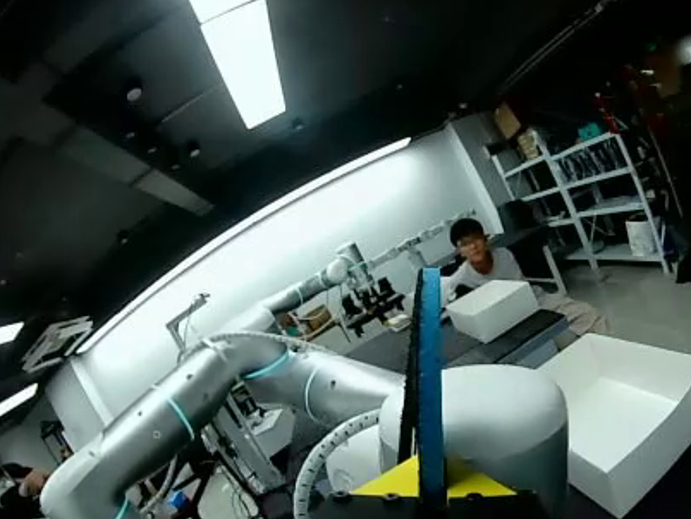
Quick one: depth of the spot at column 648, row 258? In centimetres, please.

255.0 cm from the camera.

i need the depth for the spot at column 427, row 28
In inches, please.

The camera is 127.1 in from the spot at column 427, row 28.

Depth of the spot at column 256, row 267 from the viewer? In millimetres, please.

It's about 4756 mm away.

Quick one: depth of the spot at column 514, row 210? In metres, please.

Estimated at 4.158 m.

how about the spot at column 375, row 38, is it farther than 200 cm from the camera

Yes

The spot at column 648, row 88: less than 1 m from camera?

No

